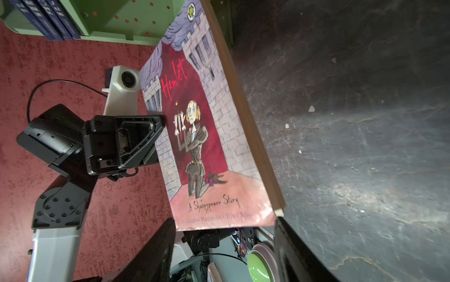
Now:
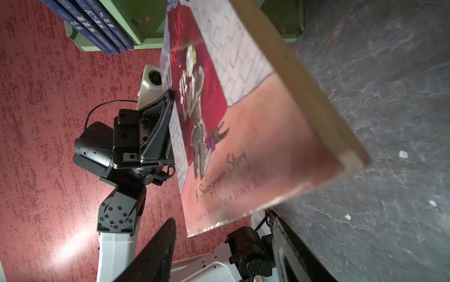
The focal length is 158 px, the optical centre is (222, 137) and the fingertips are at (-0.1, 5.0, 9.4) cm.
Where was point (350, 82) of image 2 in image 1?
[260, 82]
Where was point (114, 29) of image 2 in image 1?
[62, 18]
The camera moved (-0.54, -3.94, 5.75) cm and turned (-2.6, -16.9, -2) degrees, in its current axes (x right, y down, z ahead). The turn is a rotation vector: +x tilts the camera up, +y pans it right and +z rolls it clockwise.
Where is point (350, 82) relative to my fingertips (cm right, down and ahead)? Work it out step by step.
Same point in image 1: (260, 82)
Lens distortion: small
Corrected for the turn = (260, 82) rotated by (2.6, 16.9, 2) degrees = (319, 68)
Shift in x = 319 - 350 = -31 px
Pixels from centre = 319 - 222 = 97 px
Depth = (focal length * move right - pixels from centre * move ahead) / shift = (158 * (-0.54) - 97 * 5.75) / (-31) = (-85.32 - 557.75) / (-31) = -643.07 / (-31) = 20.7 cm
Right of the camera: about 16.9 cm
Down from the camera: about -6.7 cm
Offset = (right, down, depth) - fingertips = (16.9, -6.7, 20.7) - (-0.1, 5.0, 9.4) = (17.0, -11.7, 11.3) cm
Between the fingers? no
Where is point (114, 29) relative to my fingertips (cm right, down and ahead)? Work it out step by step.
Same point in image 1: (62, 18)
Lens distortion: small
Corrected for the turn = (62, 18) rotated by (2.6, 16.9, 2) degrees = (136, 28)
Shift in x = 136 - 114 = 22 px
Pixels from centre = 136 - 222 = -86 px
Depth = (focal length * move right - pixels from centre * move ahead) / shift = (158 * (-0.54) - (-86) * 5.75) / 22 = (-85.32 - (-494.5)) / 22 = 409.18 / 22 = 18.6 cm
Right of the camera: about -12.8 cm
Down from the camera: about -11.8 cm
Offset = (right, down, depth) - fingertips = (-12.8, -11.8, 18.6) - (-0.1, 5.0, 9.4) = (-12.7, -16.8, 9.2) cm
Between the fingers? no
